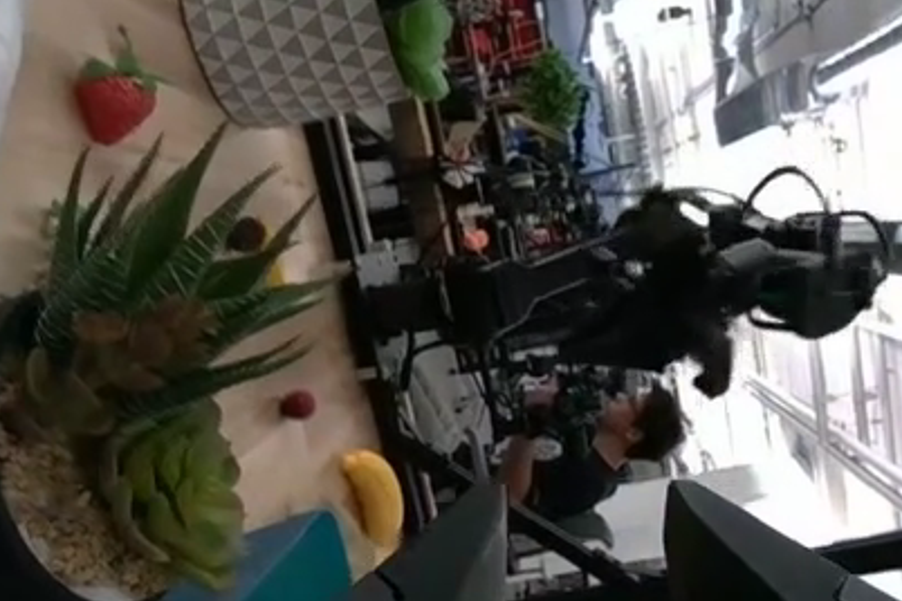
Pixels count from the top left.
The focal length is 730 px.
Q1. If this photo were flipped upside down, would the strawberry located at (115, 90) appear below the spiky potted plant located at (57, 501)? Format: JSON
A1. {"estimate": "yes"}

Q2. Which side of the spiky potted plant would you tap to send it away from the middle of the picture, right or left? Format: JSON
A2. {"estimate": "right"}

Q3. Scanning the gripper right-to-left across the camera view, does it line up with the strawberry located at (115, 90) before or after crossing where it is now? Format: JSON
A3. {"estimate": "after"}

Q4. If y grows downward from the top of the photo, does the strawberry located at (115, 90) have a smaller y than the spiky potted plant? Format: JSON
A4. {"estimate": "yes"}

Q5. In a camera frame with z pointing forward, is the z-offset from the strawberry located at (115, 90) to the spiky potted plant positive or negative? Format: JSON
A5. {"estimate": "negative"}

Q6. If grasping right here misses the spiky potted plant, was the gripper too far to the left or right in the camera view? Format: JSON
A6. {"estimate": "right"}

